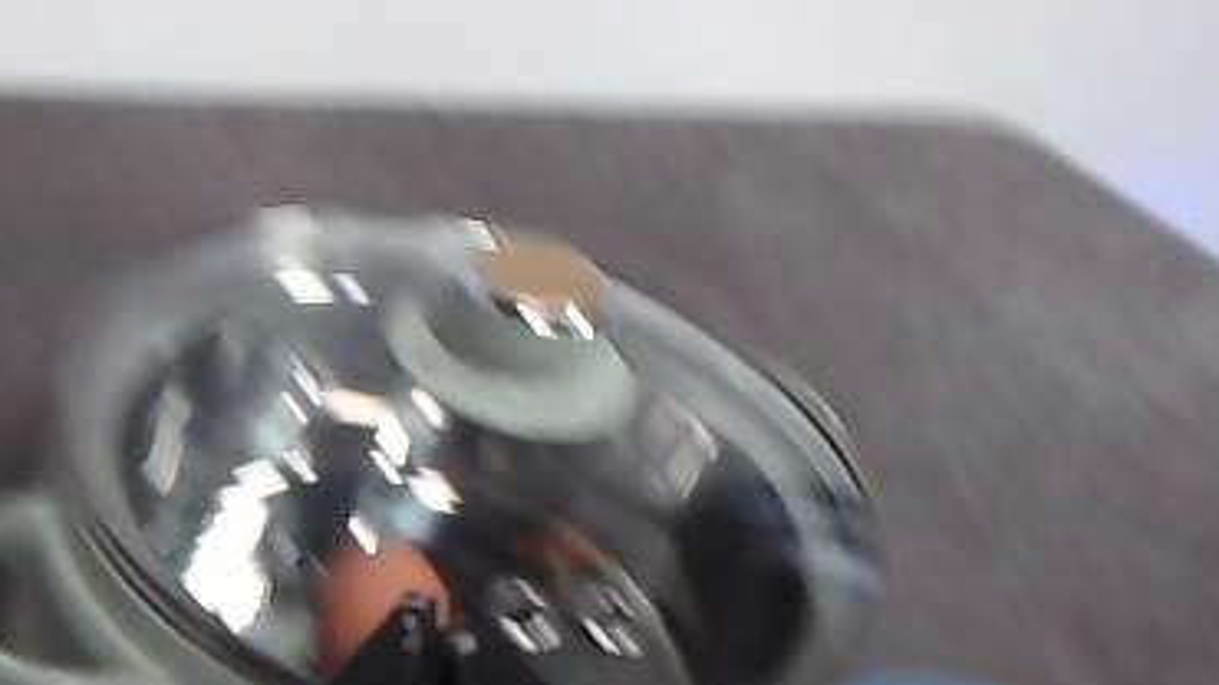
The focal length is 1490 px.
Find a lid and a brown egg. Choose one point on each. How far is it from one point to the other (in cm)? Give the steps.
Lid: at (327, 406), depth ≈ 48.9 cm
Brown egg: at (364, 584), depth ≈ 45.6 cm
Offset across the image ≈ 5.5 cm
Depth offset = 48.9 − 45.6 = 3.3 cm
Straight-line distance = √(offset across the image² + depth offset²) = √(5.5² + 3.3²) = 6.4 cm
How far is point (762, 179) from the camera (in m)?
0.995
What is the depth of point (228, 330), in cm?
46.0
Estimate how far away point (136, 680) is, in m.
0.342
